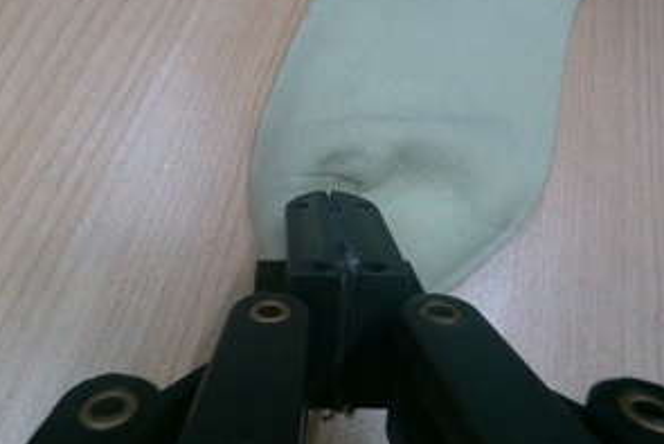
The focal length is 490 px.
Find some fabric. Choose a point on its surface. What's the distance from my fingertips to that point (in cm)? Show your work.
Where the fingertips would meet: pixel (323, 251), depth ≈ 11.4 cm
Fabric: pixel (424, 93), depth ≈ 11.8 cm
Ahead = object depth - fingertip depth = 11.8 - 11.4 = 0.4 cm
Right of the fingertips ≈ 2.5 cm
Down from the fingertips ≈ -3.8 cm
Distance = √(ahead² + right² + down²) = √(0.4² + 2.5² + (-3.8)²) = 4.6 cm
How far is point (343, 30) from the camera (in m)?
0.14
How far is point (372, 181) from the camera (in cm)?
10.5
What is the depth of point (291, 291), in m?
0.08
